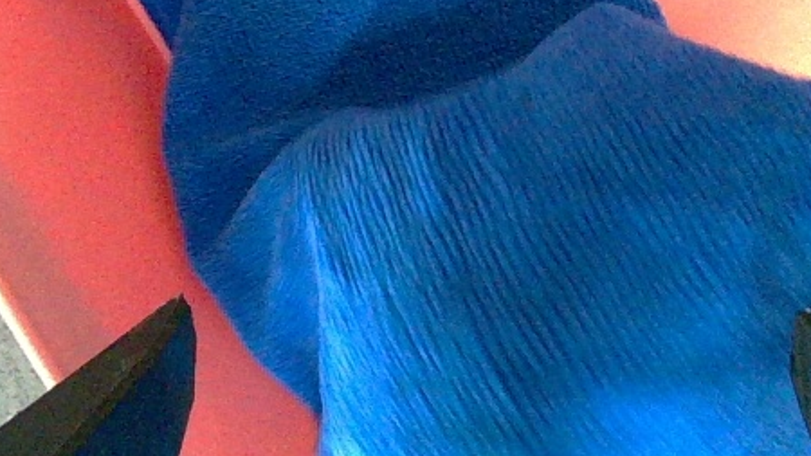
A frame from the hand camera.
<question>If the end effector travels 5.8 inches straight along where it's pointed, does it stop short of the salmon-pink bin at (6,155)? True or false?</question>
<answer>False</answer>
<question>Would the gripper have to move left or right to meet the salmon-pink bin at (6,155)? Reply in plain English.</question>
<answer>To bring the tool in line with the salmon-pink bin at (6,155), nudge it left.</answer>
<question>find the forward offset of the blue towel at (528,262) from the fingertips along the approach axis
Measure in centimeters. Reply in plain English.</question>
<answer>Ignoring sideways offset, the blue towel at (528,262) is ahead of the fingertips along the tool axis by 1.5 centimeters.</answer>
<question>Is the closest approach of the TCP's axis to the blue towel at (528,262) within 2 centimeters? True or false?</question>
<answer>True</answer>
